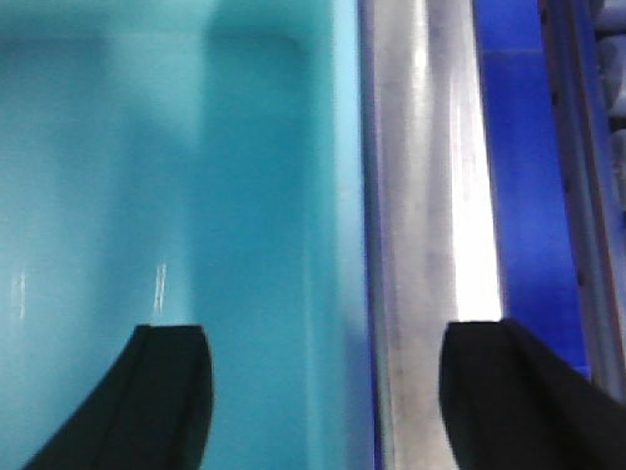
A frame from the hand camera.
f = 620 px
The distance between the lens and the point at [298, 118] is 24.5 cm.
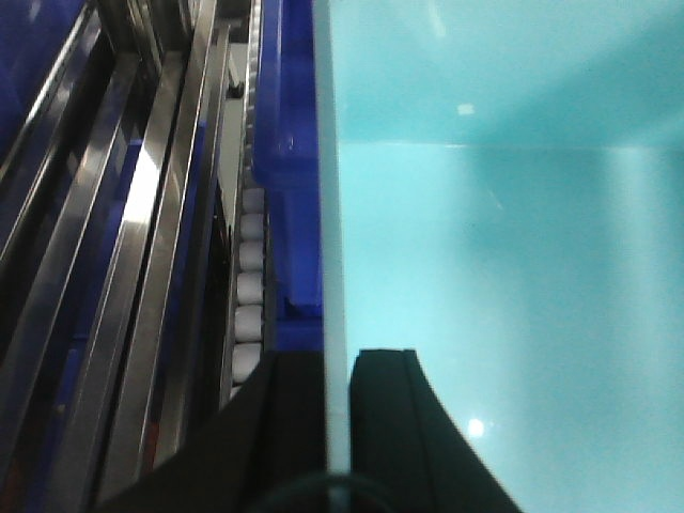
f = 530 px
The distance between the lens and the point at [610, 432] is 20.4 cm.
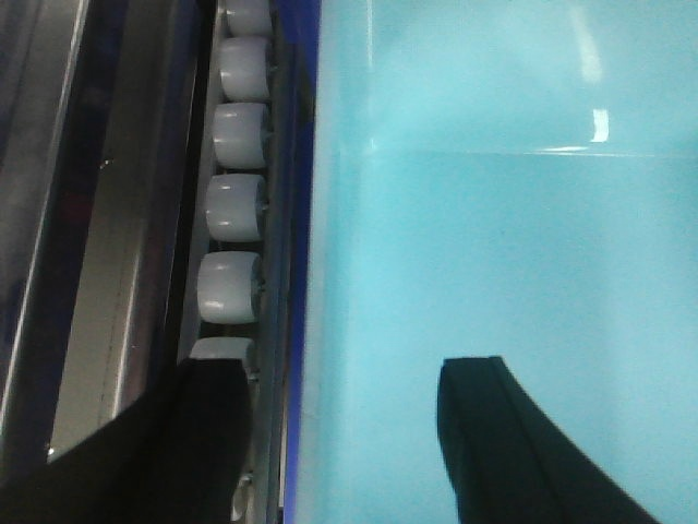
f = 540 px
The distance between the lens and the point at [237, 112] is 26.7 cm.
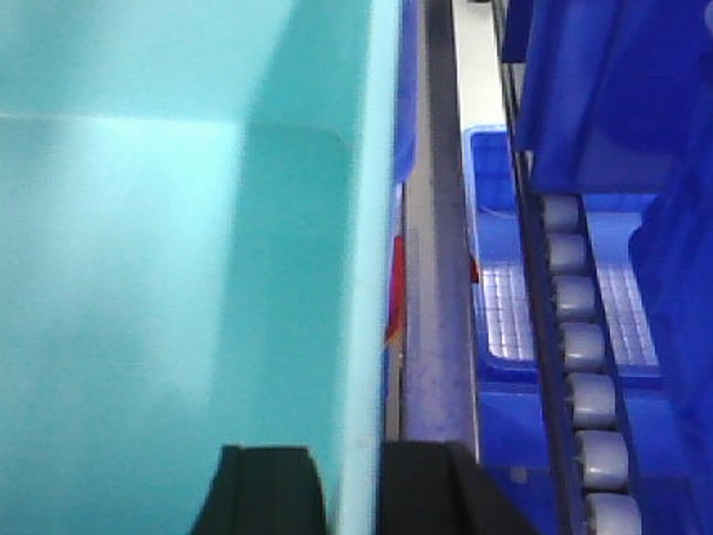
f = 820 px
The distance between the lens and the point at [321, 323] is 23.3 cm.
